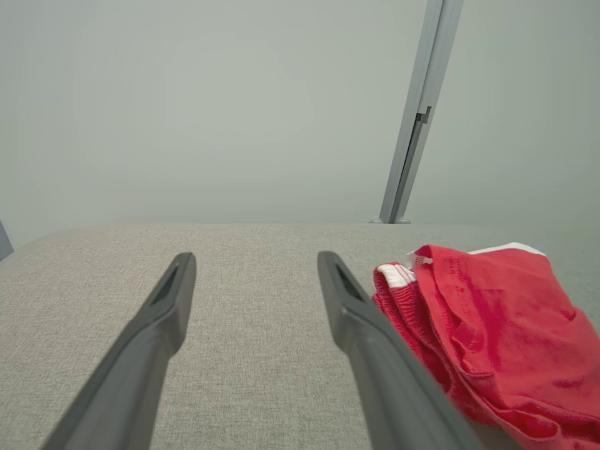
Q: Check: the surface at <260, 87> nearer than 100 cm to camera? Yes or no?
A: Yes.
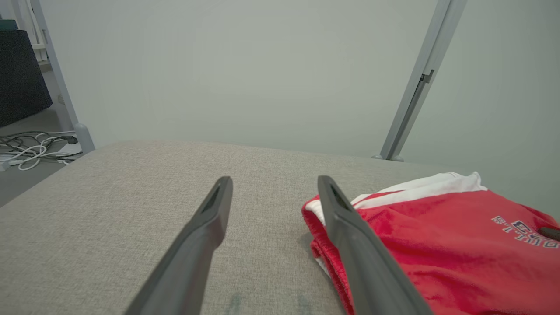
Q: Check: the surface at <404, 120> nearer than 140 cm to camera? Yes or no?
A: Yes.
